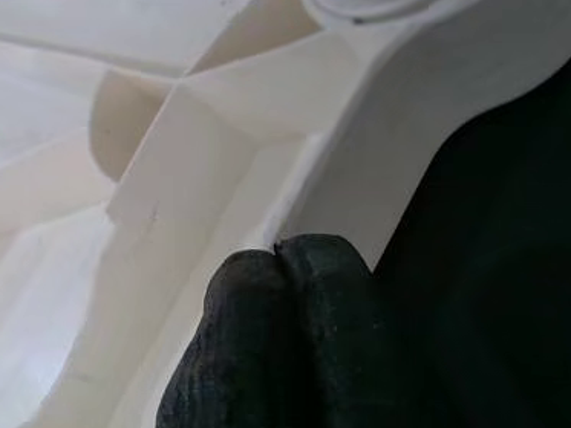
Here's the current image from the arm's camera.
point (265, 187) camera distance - 0.14m.
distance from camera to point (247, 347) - 0.07m.
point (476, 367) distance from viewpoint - 0.11m.
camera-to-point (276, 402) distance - 0.06m.
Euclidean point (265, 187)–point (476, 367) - 0.06m.
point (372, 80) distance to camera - 0.11m.
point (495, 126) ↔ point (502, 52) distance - 0.02m.
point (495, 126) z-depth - 0.13m.
